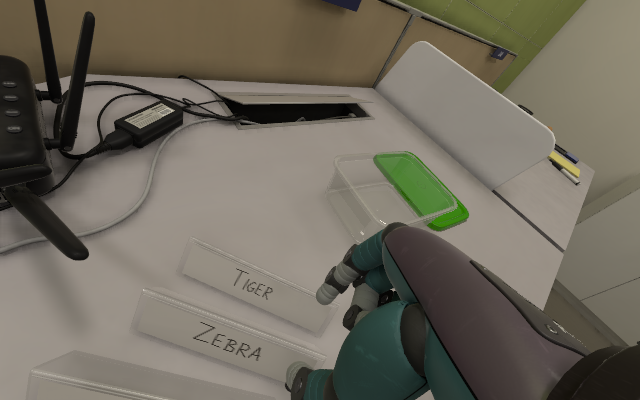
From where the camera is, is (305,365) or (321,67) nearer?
(305,365)

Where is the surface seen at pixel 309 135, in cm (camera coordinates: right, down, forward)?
(-2.3, -14.0, 58.1)

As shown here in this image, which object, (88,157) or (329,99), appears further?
(329,99)

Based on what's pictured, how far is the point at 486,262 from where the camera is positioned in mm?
522

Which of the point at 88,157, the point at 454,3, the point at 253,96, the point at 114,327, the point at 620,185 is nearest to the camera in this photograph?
the point at 114,327

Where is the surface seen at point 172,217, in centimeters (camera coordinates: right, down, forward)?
(-18.3, 2.2, 33.3)

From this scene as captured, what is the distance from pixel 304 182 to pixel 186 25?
0.357 m

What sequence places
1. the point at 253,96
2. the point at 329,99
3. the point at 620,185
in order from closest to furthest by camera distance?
the point at 253,96, the point at 329,99, the point at 620,185

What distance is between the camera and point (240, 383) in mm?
249

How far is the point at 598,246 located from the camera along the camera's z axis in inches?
65.35

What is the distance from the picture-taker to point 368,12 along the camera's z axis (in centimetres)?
70.7

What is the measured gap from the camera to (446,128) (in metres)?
0.805

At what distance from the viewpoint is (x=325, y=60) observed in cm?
74.2

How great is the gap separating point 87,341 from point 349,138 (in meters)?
0.560

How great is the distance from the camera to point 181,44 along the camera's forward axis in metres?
0.503

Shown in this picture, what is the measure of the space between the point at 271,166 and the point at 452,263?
0.401 meters

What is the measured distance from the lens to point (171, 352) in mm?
245

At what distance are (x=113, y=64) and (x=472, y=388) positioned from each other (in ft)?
2.059

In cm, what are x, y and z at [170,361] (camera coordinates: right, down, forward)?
(-13.4, 14.5, 24.0)

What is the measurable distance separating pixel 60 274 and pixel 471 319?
1.109ft

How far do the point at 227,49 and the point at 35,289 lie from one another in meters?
0.513

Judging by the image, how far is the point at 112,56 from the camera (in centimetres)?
45.5

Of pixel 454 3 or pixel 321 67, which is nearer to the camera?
pixel 321 67
